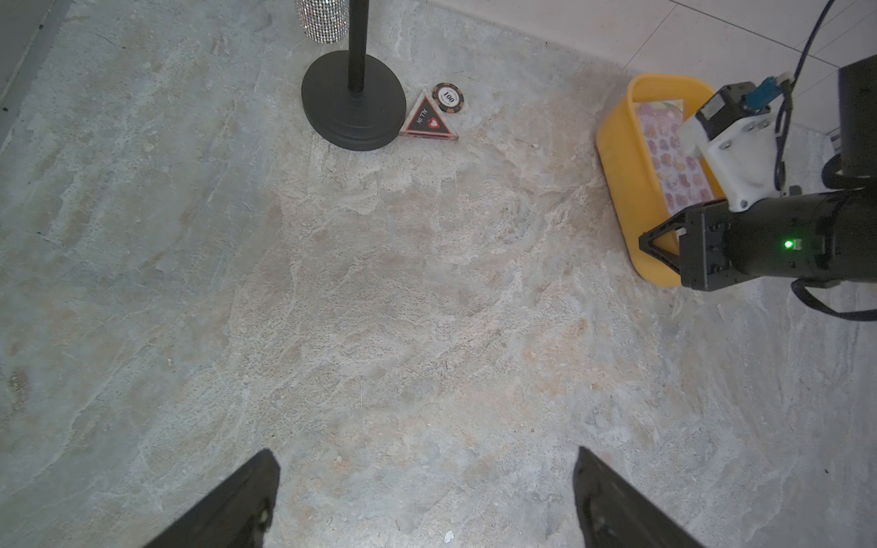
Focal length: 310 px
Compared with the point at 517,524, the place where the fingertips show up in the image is higher.
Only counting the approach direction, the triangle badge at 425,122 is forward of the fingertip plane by 32.5 cm.
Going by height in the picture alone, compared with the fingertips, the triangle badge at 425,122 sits higher.
